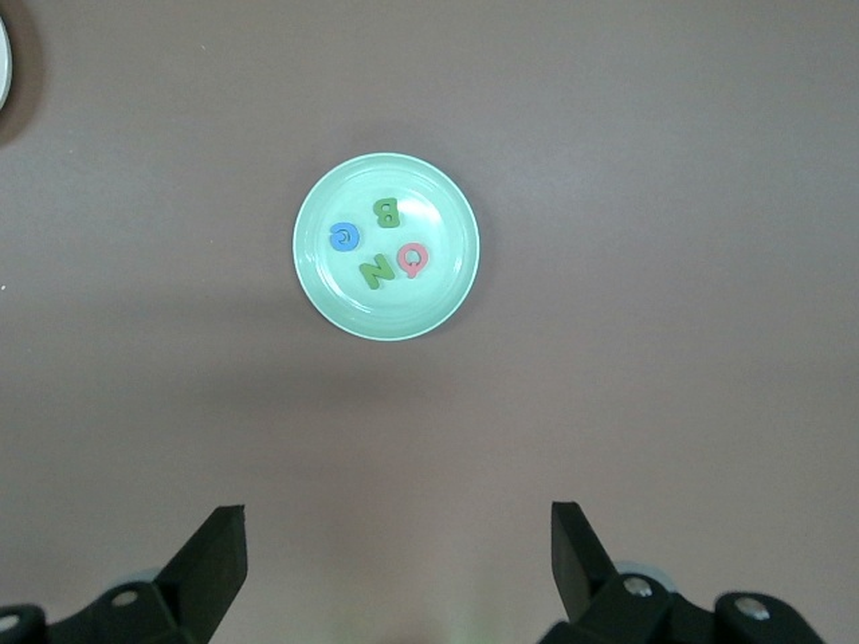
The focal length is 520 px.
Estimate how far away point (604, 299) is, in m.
0.58
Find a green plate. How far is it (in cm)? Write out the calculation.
Pixel: (337, 302)
Endpoints: (386, 153), (386, 341)
Size in pixels = 341 − 153 = 188 px
Real size ≈ 20.0 cm
Depth = focal length × real size ÷ size in pixels = 520 × 20.0 ÷ 188 = 55.3 cm
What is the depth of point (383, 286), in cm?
57.9
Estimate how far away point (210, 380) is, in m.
0.60
